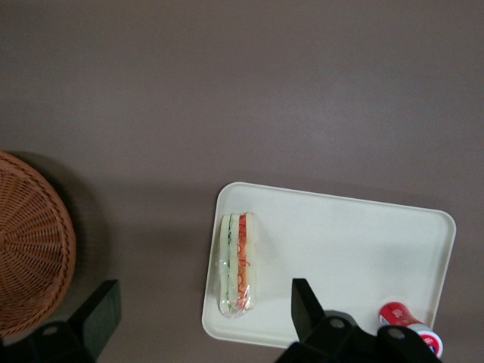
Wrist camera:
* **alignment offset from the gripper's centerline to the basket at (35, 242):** 319 millimeters left, 88 millimeters down
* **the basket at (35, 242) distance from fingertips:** 442 millimeters
